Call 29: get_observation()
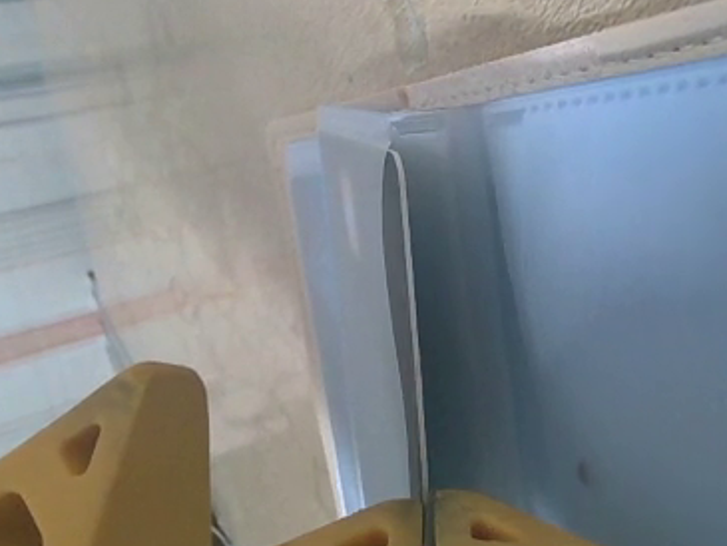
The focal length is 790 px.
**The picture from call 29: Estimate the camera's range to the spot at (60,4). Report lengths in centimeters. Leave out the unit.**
42.0

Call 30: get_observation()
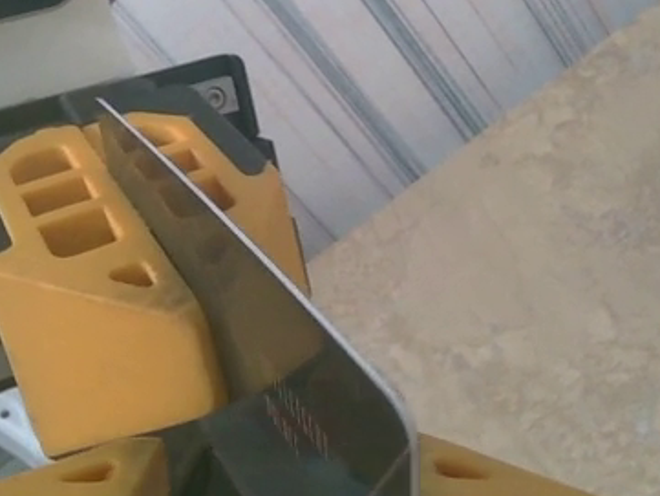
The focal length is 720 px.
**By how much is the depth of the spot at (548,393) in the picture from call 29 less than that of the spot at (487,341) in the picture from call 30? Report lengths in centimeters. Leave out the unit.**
39.2

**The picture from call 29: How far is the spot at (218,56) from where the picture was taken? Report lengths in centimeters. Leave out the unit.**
19.6

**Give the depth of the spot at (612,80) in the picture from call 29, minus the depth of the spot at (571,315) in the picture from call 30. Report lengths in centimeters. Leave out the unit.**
-38.1

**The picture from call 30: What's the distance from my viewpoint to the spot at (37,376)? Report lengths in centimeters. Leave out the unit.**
10.5

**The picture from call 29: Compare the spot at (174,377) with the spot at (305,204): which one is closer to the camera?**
spot at (174,377)

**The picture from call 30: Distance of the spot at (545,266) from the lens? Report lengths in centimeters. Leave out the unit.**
49.5

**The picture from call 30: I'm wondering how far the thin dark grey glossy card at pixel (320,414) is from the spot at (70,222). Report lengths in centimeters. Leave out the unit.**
5.8

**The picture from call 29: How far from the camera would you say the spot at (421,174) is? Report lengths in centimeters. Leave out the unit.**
10.3

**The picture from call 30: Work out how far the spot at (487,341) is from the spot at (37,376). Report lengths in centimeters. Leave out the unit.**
40.8

